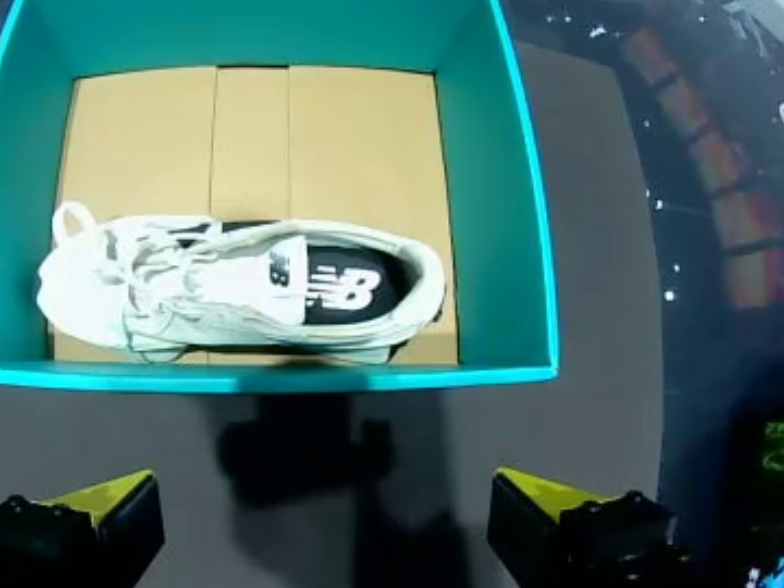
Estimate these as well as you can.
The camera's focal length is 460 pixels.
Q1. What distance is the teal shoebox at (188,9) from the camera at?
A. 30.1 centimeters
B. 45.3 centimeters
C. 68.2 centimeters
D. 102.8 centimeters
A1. A

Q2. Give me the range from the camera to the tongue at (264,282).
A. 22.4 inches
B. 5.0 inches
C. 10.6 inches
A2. C

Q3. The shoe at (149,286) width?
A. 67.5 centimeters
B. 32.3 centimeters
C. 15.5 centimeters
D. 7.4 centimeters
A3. D

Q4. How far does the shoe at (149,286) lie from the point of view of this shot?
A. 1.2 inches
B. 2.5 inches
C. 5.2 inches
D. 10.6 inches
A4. D

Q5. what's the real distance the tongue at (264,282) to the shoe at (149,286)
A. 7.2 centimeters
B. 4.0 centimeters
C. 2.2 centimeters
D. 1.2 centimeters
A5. A

